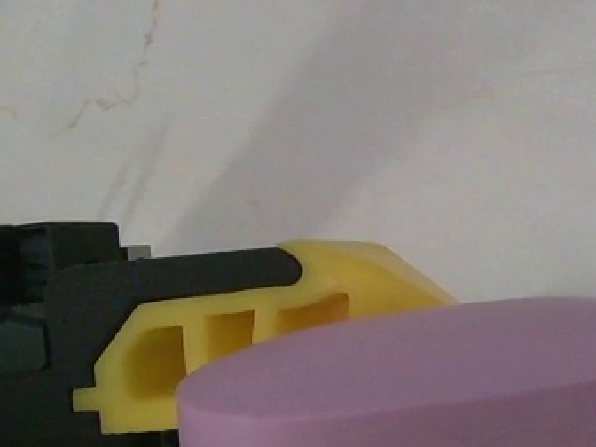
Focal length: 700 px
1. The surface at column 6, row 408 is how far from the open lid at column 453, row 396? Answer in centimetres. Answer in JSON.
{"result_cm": 8.1}
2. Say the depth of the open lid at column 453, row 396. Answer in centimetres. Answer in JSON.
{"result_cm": 6.1}
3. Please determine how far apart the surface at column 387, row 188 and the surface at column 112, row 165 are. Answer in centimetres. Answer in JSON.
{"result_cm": 21.5}
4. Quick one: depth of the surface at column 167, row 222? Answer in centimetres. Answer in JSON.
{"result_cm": 46.0}
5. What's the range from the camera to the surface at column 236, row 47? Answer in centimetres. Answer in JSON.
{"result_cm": 43.2}
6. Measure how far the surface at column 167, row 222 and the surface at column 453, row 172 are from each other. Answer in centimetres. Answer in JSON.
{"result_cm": 19.9}
